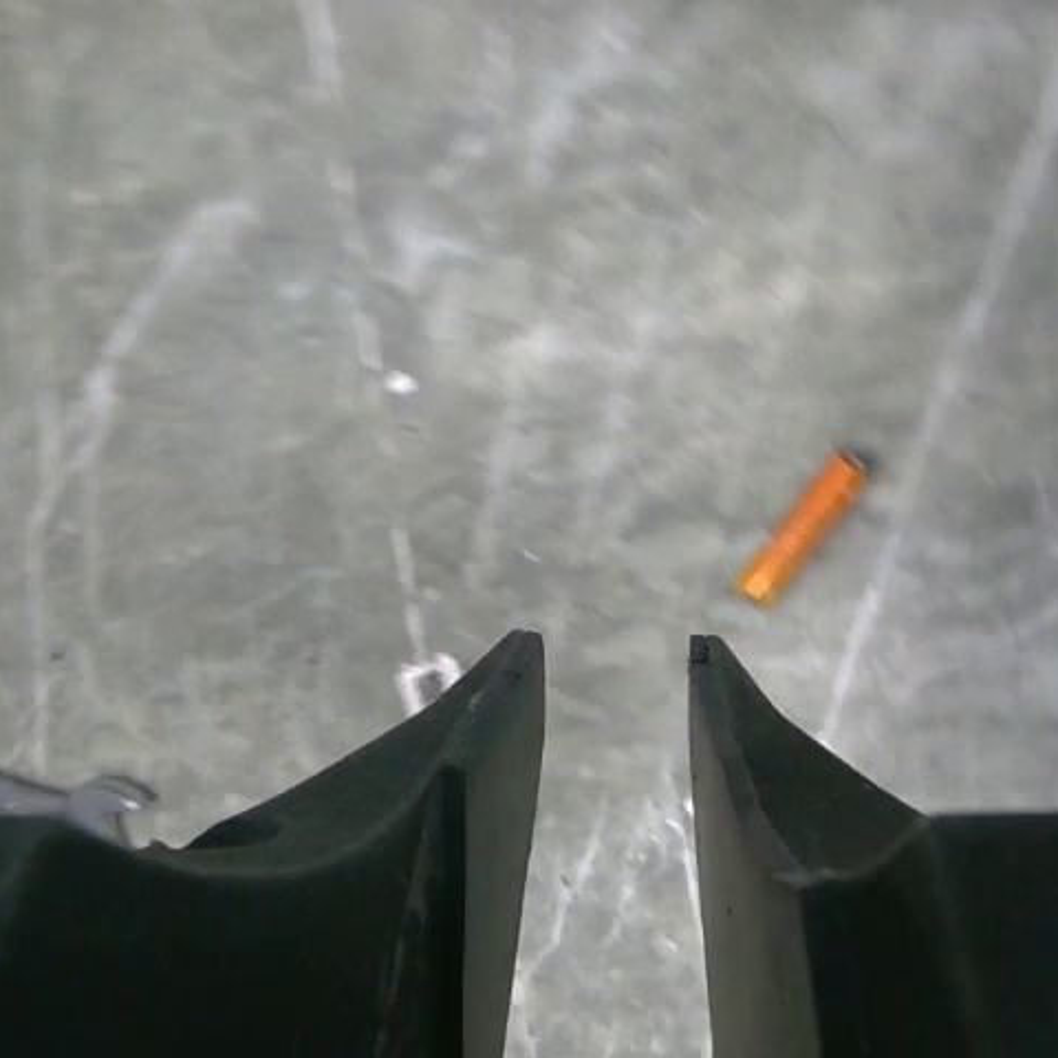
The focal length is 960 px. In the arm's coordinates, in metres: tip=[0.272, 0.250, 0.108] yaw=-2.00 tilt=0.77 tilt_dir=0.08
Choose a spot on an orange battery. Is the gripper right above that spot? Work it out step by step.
Orange battery: at (827, 497)
Going straight down, the gripper lands at: (786, 531)
Offset right in the image ≈ 0.010 m
Offset up in the image ≈ 0.009 m
Image right, in the arm's axes = (cos(yaw), sin(yaw)) = (cos(-2.00), sin(-2.00)) = (-0.416, -0.909)
Image up, in the arm's axes = (-sin(yaw), cos(yaw)) = (0.909, -0.416)
Move = offset right × image right + offset up × image up = 0.010 × (-0.416, -0.909) + 0.009 × (0.909, -0.416) = (0.004, -0.013) m
Target = tip + move = (0.272, 0.250) + (0.004, -0.013) = (0.276, 0.237) m
Distance to move = √(0.004² + (-0.013)²) = 0.014 m
Lined up (within 0.02 m)? 0.014 < 0.02, so yes
